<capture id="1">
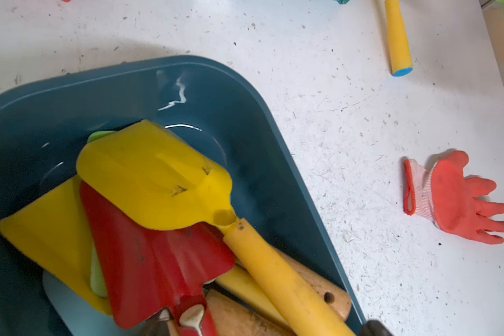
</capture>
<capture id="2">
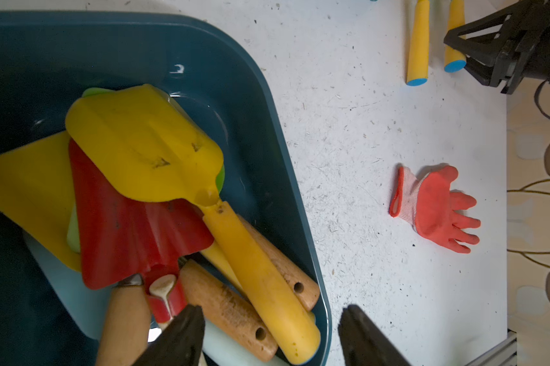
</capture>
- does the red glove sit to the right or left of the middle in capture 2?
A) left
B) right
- B
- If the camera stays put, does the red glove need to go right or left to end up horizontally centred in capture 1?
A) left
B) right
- A
